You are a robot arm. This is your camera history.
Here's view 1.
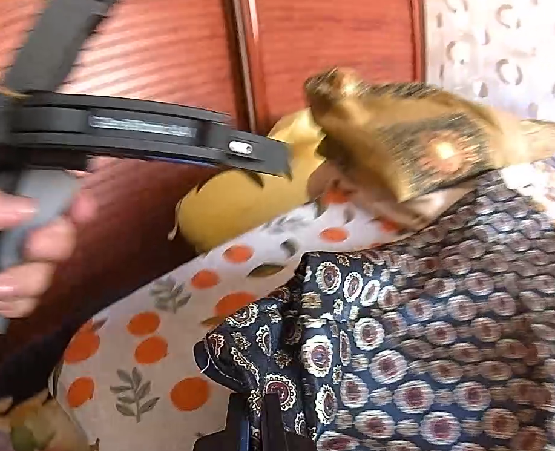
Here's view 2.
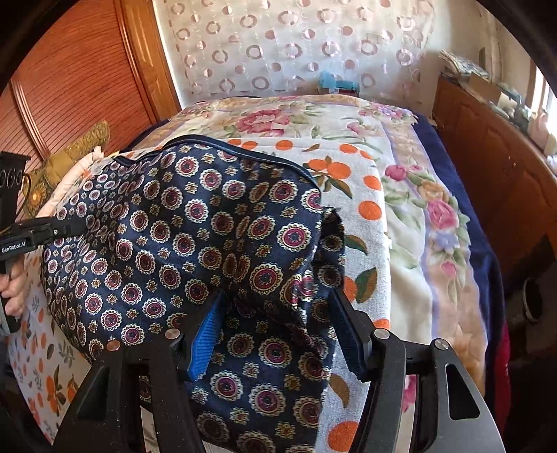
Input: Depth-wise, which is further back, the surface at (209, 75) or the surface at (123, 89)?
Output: The surface at (209, 75)
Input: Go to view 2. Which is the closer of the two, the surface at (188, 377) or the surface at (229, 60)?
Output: The surface at (188, 377)
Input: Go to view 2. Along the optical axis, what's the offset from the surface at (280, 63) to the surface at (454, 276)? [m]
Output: -0.988m
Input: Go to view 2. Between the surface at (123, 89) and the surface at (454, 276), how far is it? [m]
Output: 1.526m
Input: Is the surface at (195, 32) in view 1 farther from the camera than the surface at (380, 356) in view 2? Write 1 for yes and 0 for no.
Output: 1
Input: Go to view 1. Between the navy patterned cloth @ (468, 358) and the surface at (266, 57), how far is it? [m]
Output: 0.711m
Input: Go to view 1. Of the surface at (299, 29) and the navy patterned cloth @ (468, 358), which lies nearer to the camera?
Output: The navy patterned cloth @ (468, 358)
